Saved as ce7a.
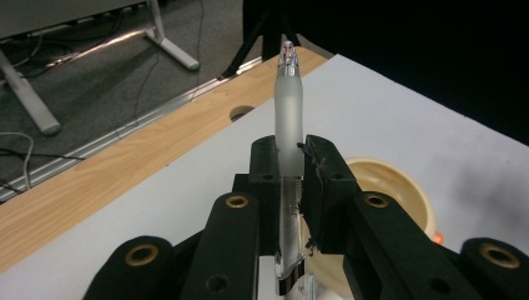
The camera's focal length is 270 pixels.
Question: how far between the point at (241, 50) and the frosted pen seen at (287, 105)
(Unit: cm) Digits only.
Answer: 145.6

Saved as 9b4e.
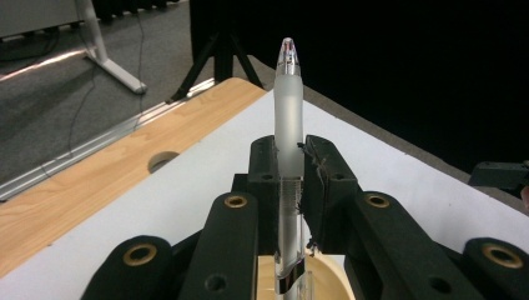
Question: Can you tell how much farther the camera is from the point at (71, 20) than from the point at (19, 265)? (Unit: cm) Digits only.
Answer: 109.9

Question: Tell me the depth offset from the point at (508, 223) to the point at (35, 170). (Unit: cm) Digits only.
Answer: 65.6

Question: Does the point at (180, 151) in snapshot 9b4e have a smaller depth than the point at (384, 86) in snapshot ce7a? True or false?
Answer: True.

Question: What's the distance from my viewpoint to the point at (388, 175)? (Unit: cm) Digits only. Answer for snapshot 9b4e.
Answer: 39.2

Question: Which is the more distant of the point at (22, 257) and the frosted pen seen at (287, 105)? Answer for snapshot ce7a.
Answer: point at (22, 257)

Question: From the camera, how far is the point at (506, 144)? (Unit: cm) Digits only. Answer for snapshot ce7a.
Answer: 41.2

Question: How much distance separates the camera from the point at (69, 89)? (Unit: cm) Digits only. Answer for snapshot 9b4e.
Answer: 135.9

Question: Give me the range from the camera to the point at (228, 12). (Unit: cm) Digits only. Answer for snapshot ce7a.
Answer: 200.4

